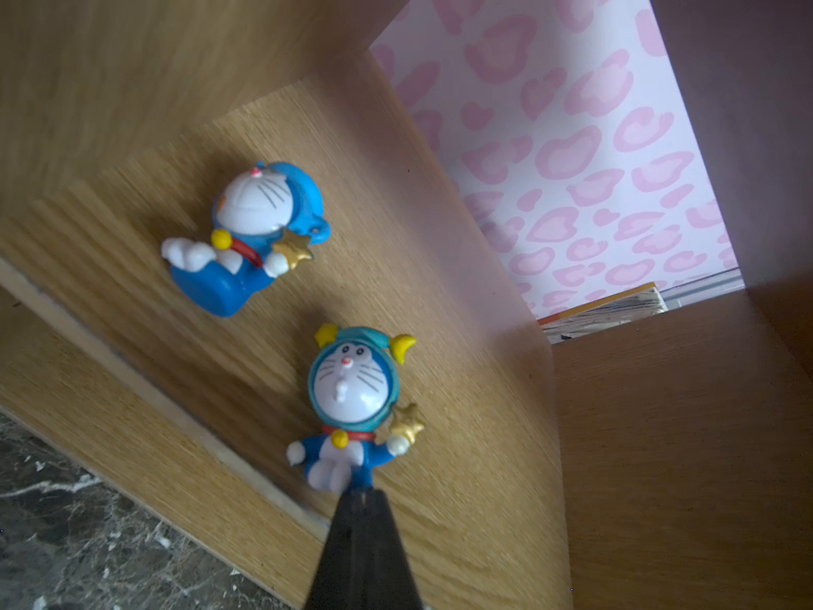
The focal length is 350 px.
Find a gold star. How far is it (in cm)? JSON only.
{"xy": [294, 245], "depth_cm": 9.3}
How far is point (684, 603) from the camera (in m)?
0.179
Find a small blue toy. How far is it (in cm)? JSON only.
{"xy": [269, 222], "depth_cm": 9.4}
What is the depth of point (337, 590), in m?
0.062
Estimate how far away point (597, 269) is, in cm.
60.5
